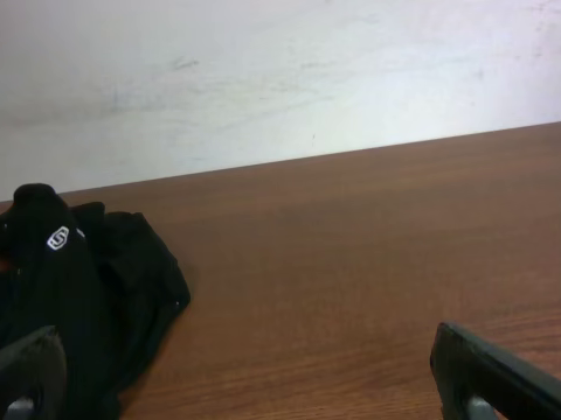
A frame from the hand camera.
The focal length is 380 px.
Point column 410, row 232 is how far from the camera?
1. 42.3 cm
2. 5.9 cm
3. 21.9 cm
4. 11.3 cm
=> 1. 42.3 cm
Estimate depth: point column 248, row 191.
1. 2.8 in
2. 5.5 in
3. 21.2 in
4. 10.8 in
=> 3. 21.2 in
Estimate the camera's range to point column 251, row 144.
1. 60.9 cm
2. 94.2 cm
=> 1. 60.9 cm
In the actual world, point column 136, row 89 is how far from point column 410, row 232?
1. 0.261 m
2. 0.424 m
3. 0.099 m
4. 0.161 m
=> 2. 0.424 m
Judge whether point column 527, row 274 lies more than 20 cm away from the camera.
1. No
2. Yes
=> 2. Yes
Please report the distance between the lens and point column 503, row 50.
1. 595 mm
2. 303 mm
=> 1. 595 mm
